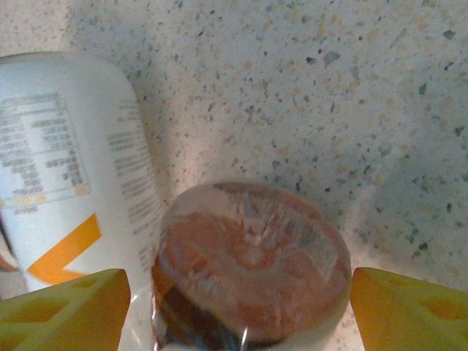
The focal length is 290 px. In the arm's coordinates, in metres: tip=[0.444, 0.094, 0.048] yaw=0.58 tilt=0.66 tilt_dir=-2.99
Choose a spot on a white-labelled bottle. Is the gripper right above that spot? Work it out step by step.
White-labelled bottle: at (69, 183)
Going straight down, the gripper lands at: (239, 284)
Gap right in the image ≈ -0.063 m
Gap up in the image ≈ 0.030 m
Image right, in the arm's axes = (cos(yaw), sin(yaw)) = (cos(0.58), sin(0.58)) = (0.836, 0.548)
Image up, in the arm's axes = (-sin(yaw), cos(yaw)) = (-0.548, 0.836)
Move = gap right × image right + gap up × image up = -0.063 × (0.836, 0.548) + 0.030 × (-0.548, 0.836) = (-0.069, -0.009) m
Goal = tip + move = (0.444, 0.094) + (-0.069, -0.009) = (0.375, 0.085) m
Length of the move = √((-0.069)² + (-0.009)²) = 0.070 m
Lined up (within 0.02 m)? 0.070 ≥ 0.02, so no
